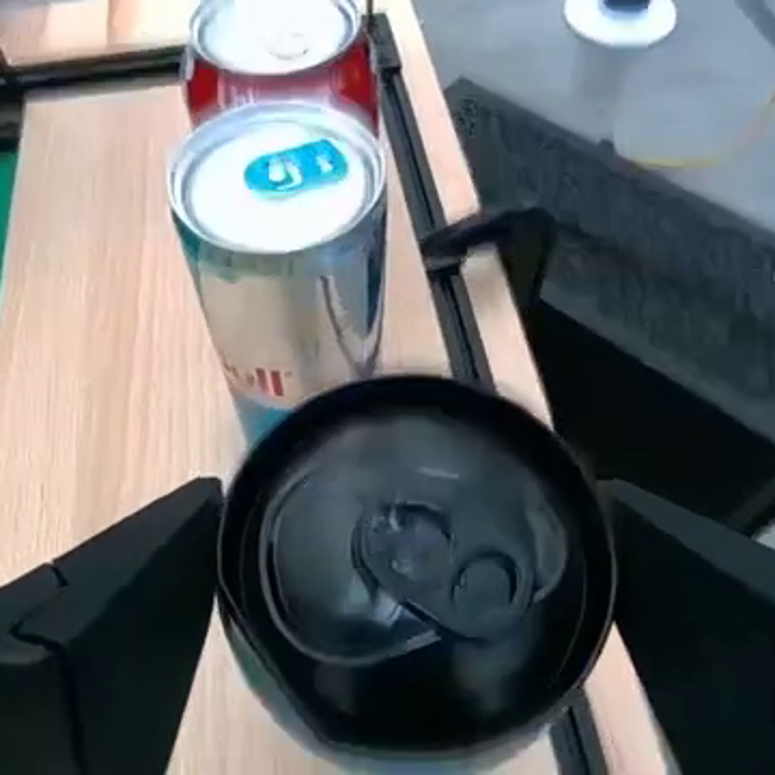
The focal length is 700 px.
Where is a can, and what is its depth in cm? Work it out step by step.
Pixel: (278, 168)
Edge pixels: (195, 289), (385, 231)
Size in pixels = √((385 − 195)² + (289 − 231)²) = 199 px
Physical size ≈ 4.9 cm
Depth = focal length × physical size / size in pixels = 700 × 4.9 / 199 = 17.2 cm
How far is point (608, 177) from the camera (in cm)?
79.3
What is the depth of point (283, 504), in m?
0.102
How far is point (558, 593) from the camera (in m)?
0.096
